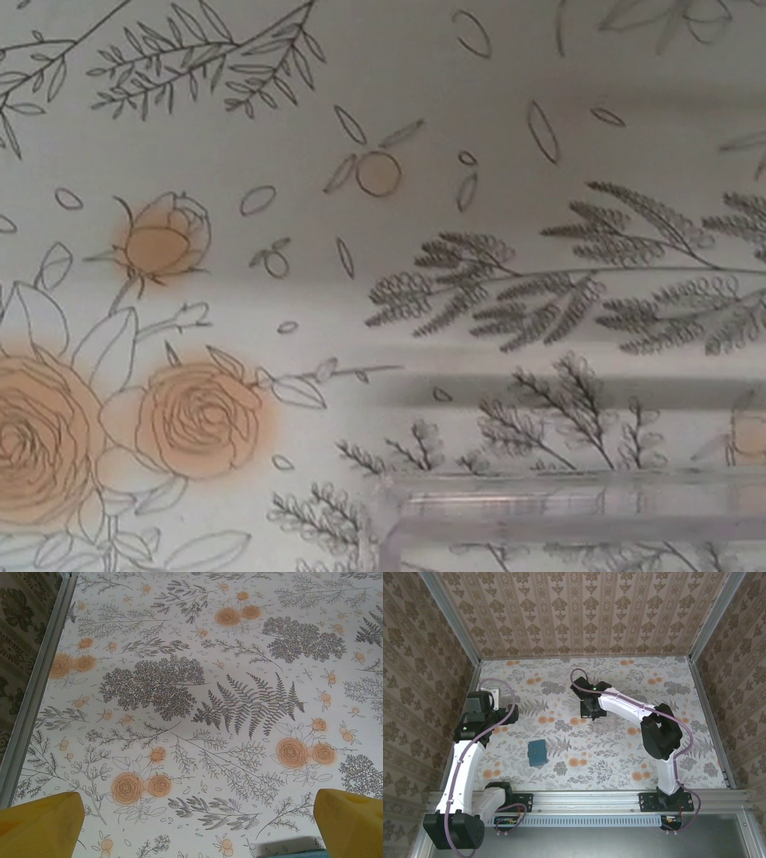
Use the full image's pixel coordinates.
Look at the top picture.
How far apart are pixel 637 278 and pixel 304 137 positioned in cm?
7.6

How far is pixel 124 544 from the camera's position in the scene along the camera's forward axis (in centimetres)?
16.1

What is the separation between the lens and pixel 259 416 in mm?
159

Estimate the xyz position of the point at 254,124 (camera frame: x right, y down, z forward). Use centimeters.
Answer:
(-2.7, -3.3, 15.5)

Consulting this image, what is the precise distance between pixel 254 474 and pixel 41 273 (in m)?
0.063

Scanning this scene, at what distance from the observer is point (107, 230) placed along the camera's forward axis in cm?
15.7

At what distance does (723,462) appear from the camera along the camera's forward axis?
0.527 feet

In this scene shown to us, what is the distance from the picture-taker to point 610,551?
0.160m

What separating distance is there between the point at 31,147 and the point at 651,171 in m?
0.129

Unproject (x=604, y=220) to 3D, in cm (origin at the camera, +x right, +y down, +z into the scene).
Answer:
(4.7, -1.4, 15.7)

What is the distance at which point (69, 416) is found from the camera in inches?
6.26

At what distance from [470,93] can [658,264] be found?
0.053 meters

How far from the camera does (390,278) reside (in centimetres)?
15.8

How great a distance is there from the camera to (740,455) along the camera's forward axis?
0.527 feet

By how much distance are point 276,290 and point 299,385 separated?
0.021 meters

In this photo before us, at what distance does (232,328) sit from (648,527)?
0.322ft

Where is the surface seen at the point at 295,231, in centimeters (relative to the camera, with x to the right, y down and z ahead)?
(-1.8, -1.1, 15.7)

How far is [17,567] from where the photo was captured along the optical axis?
16.1 centimetres
